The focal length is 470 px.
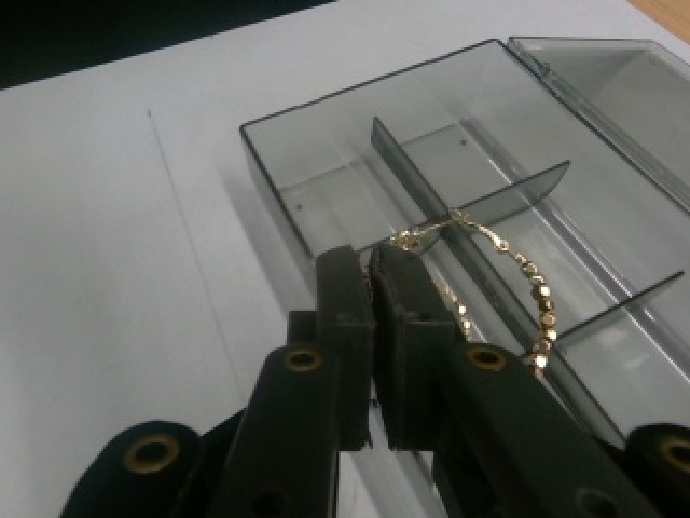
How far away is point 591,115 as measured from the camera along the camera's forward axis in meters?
0.189

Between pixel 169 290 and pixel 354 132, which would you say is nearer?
pixel 169 290

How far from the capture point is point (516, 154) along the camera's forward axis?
0.763 ft

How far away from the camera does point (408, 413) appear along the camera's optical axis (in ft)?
0.243

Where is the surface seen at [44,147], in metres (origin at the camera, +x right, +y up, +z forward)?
(-0.154, 0.057, 0.232)

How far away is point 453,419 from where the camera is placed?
0.068 metres

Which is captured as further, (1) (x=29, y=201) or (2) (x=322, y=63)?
(2) (x=322, y=63)

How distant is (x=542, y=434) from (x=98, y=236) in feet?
0.668

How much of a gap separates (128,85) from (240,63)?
2.52 inches

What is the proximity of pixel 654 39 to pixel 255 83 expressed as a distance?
0.785 ft

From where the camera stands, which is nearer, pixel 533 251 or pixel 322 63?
pixel 533 251

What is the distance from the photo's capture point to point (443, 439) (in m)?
0.072

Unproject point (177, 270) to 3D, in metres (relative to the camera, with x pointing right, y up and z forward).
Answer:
(-0.072, -0.005, 0.197)

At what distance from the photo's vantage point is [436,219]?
7.49 inches

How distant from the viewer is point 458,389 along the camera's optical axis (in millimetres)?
65

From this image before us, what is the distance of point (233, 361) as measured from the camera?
17.7 centimetres

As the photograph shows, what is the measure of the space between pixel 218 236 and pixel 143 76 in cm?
12.3

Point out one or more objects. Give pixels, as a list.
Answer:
- smoky clear plastic organizer box [320,180]
- gold bead bracelet [542,290]
